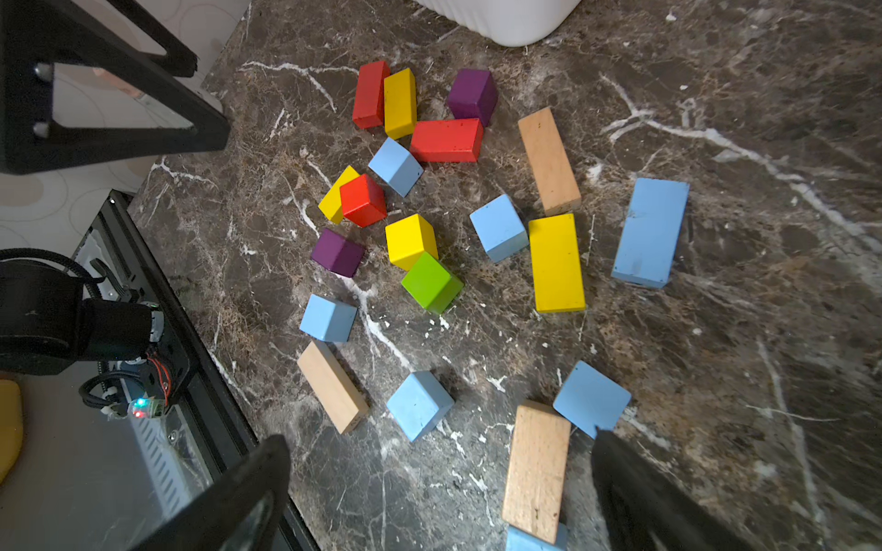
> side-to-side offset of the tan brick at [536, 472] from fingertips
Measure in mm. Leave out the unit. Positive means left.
-53
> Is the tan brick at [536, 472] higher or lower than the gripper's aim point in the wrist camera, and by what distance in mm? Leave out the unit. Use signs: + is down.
+82
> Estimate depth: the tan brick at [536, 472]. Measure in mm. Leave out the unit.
172
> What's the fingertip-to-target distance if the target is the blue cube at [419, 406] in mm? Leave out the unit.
116
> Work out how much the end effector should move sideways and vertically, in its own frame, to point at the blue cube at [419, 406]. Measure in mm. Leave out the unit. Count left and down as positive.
+14, +78
